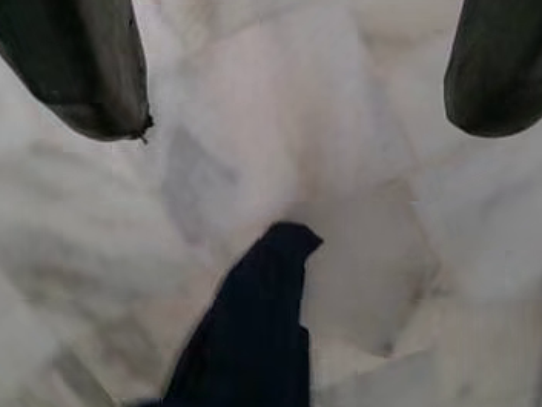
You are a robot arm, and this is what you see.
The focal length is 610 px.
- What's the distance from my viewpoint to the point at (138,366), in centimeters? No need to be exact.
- 108 centimeters
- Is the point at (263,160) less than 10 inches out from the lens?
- nope
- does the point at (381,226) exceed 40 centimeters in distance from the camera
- yep
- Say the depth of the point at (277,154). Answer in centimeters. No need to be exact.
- 84 centimeters
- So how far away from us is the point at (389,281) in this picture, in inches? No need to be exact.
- 37 inches
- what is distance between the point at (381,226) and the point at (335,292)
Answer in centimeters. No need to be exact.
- 14 centimeters
